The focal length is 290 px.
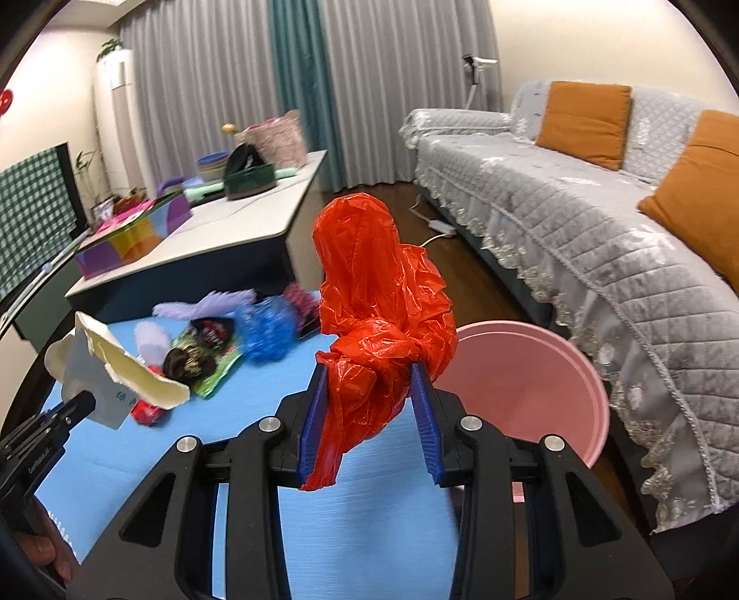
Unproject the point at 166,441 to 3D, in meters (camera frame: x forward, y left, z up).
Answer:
(0.223, 0.220, -0.150)

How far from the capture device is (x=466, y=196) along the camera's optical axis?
3.061 feet

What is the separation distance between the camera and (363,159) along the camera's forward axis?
1.983 m

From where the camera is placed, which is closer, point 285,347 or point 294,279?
point 285,347

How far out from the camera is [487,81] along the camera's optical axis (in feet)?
5.104

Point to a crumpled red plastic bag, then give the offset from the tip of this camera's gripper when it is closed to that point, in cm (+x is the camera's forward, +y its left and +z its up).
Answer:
[379, 305], offset (0.4, -0.4, 3.5)

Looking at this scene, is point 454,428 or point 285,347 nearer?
point 454,428

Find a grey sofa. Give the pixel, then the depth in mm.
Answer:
(578,222), 418 mm

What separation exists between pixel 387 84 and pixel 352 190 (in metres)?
0.892

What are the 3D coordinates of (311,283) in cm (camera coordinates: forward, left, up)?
(54.6, 11.2, 3.8)

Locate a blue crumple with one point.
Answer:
(268, 328)

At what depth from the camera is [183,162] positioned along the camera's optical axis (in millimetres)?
1735

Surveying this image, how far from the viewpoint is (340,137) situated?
1836 mm

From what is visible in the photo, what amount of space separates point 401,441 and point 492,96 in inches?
95.57

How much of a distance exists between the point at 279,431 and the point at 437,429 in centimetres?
4.6

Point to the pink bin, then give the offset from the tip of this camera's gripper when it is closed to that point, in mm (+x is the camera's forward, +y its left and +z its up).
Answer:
(517,383), offset (262, -233, -91)

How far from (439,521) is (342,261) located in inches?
7.64

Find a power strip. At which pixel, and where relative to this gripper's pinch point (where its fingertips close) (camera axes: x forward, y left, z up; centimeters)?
(439, 226), offset (113.6, -32.6, 39.2)

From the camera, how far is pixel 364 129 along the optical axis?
1.837 metres

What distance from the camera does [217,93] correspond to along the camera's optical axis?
4.850ft

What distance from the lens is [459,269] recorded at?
1001 millimetres

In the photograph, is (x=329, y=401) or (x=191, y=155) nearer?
(x=329, y=401)
